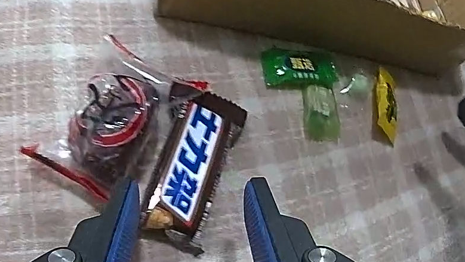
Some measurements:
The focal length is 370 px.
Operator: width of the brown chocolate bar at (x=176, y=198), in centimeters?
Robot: The real-world width of the brown chocolate bar at (x=176, y=198) is close to 2.7 cm.
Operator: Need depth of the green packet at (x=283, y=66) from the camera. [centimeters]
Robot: The z-distance from the camera to the green packet at (x=283, y=66) is 20.9 cm.
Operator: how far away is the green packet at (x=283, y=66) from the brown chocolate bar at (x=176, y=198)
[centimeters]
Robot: The brown chocolate bar at (x=176, y=198) and the green packet at (x=283, y=66) are 10.4 cm apart.
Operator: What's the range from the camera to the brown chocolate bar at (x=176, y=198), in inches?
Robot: The brown chocolate bar at (x=176, y=198) has a depth from the camera of 5.8 in.
